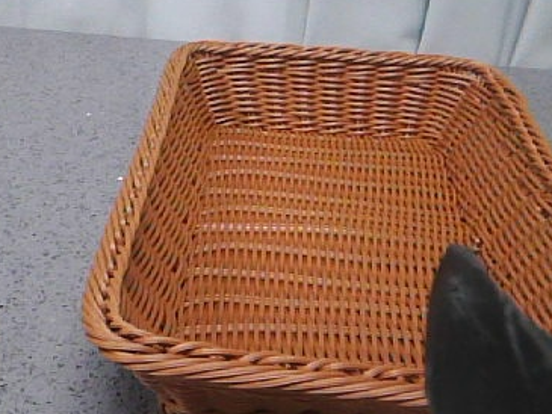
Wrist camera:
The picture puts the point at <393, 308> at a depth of 40 cm.
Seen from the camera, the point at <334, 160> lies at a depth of 54 cm.
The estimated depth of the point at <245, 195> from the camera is 49 cm.
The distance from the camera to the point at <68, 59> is 68 cm.
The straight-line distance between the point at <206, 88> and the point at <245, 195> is 11 cm.
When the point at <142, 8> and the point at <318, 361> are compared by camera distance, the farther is the point at <142, 8>.
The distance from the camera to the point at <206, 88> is 55 cm.
